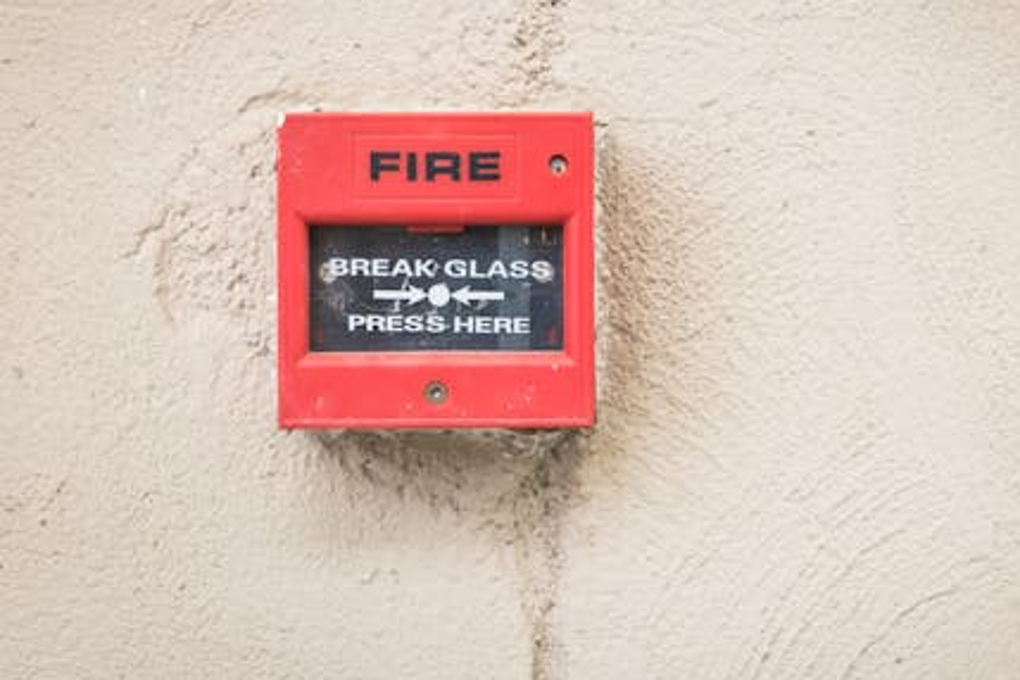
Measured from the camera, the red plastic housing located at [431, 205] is 13 inches away.
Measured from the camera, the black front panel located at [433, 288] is 13 inches away.
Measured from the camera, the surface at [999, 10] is 14 inches away.
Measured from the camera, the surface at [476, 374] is 13 inches away.
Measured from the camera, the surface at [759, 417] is 14 inches away.
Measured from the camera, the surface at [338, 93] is 14 inches away.
